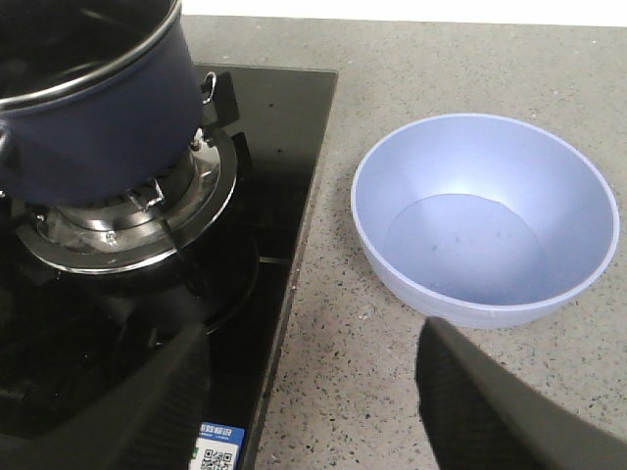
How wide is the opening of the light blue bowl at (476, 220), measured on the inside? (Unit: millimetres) About 144mm
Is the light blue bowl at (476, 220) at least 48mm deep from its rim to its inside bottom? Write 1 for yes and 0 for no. 1
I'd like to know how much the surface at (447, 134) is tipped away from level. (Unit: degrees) About 79°
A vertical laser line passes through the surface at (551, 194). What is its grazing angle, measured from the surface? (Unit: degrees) About 8°
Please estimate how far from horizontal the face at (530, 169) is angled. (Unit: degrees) About 87°
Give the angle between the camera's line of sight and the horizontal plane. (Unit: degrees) About 53°
